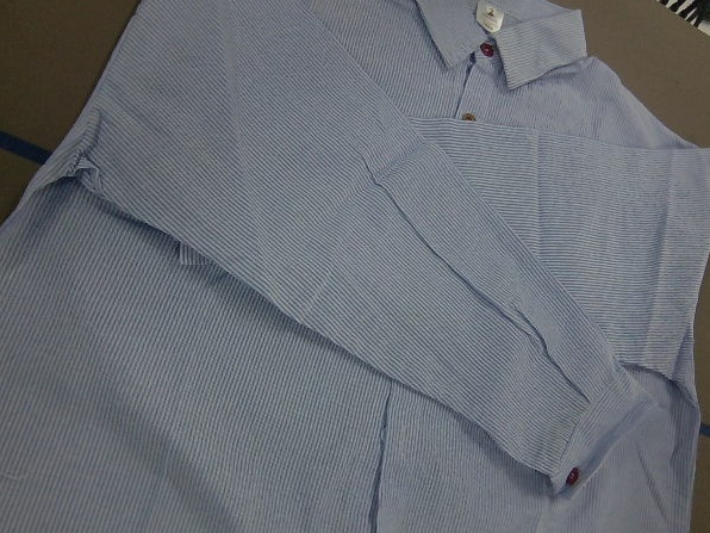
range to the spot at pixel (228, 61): 0.388 meters
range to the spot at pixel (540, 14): 0.499 meters
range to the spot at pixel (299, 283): 0.368 meters
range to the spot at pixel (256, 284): 0.356 meters
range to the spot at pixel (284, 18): 0.411 meters
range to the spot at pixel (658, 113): 0.533 meters
